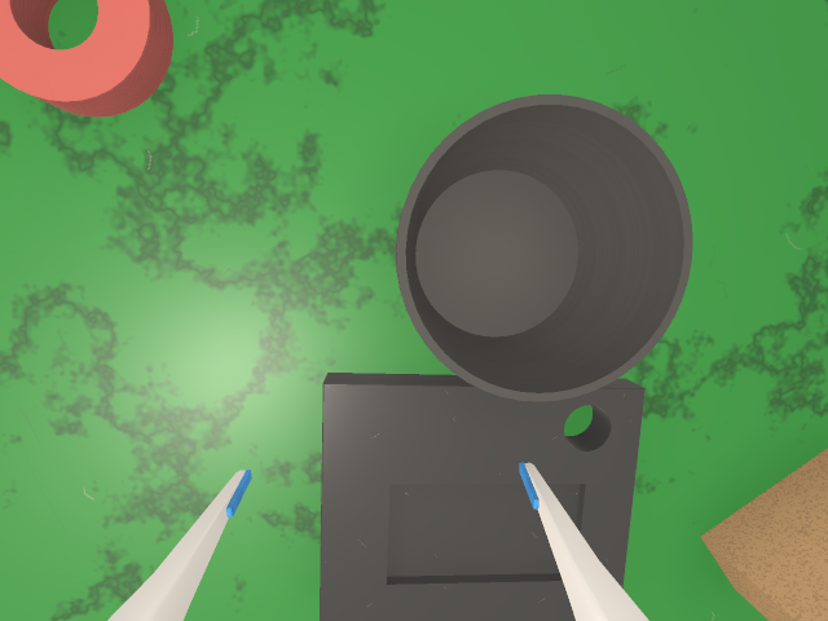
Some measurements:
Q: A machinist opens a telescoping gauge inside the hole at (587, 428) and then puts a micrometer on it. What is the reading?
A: 1 in
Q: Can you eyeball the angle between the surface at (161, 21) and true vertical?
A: 0°
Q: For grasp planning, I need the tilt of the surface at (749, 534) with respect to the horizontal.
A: 90°
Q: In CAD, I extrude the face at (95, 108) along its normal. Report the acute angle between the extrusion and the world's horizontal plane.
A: 0°
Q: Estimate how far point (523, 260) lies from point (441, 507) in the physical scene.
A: 5 in
